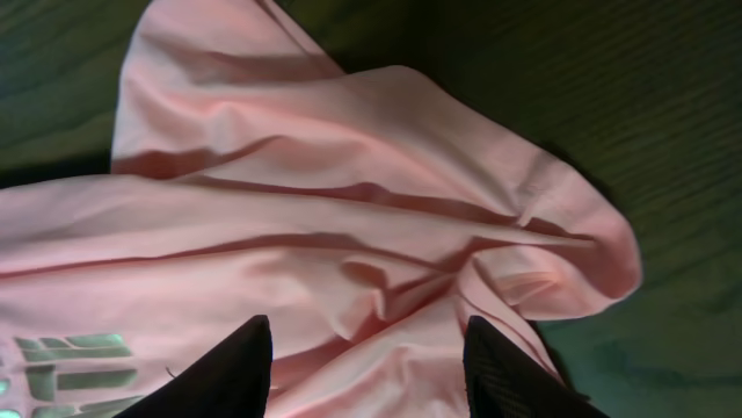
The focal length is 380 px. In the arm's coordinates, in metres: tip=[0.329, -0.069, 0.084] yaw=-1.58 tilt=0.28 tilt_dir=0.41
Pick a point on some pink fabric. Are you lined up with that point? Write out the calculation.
Pink fabric: at (318, 199)
Spot straight below the gripper: (390, 247)
Gap right in the picture: about -0.035 m
Gap up in the picture: about 0.023 m
Picture right, in the arm's axes = (cos(yaw), sin(yaw)) = (cos(-1.58), sin(-1.58)) = (-0.009, -1.000)
Picture up, in the arm's axes = (-sin(yaw), cos(yaw)) = (1.000, -0.009)
Move = gap right * picture right + gap up * picture up = -0.035 * (-0.009, -1.000) + 0.023 * (1.000, -0.009) = (0.023, 0.035) m
New position = tip + move = (0.329, -0.069) + (0.023, 0.035) = (0.352, -0.034) m
Length of the move = sqrt(0.023^2 + 0.035^2) = 0.042 m
Lined up (within 0.02 m)? 0.042 >= 0.02, so no
